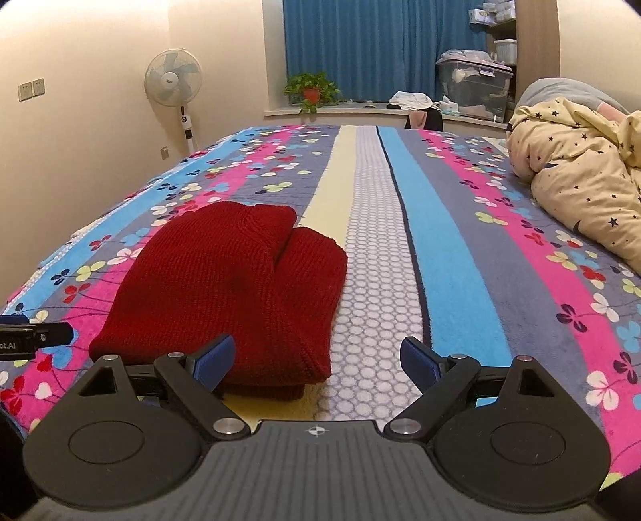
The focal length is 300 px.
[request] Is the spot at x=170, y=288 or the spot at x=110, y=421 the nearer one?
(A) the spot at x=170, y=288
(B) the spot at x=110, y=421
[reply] (B) the spot at x=110, y=421
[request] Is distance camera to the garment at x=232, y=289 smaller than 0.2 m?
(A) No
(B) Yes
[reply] (A) No
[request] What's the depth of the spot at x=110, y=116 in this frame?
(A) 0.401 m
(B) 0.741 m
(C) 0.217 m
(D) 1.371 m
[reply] (D) 1.371 m
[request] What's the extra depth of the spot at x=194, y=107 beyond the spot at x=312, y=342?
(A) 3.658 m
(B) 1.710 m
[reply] (B) 1.710 m
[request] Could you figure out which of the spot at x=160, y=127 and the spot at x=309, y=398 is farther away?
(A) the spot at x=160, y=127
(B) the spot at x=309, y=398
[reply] (A) the spot at x=160, y=127
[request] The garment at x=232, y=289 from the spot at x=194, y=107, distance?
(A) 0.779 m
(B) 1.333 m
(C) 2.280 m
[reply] (C) 2.280 m
